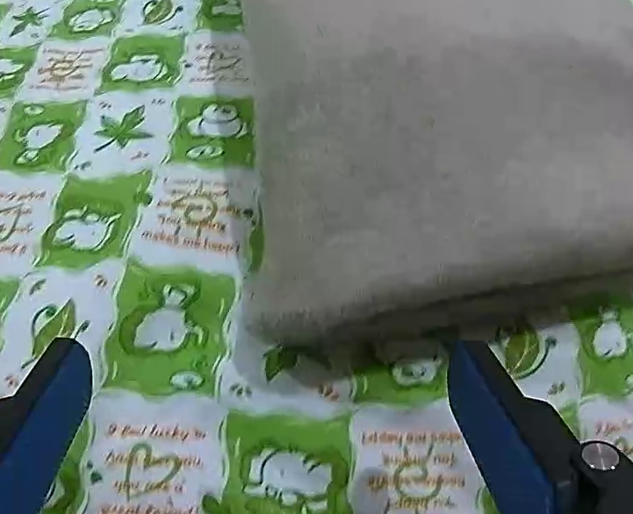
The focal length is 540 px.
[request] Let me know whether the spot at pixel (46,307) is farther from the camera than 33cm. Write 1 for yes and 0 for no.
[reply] 0
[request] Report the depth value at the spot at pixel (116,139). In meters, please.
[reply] About 0.222m
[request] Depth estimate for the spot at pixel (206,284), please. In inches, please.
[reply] About 7.3in
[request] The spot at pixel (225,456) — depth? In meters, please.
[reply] About 0.156m
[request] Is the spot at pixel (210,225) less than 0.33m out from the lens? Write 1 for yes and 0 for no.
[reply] 1
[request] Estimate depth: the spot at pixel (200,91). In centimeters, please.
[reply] About 24.3cm
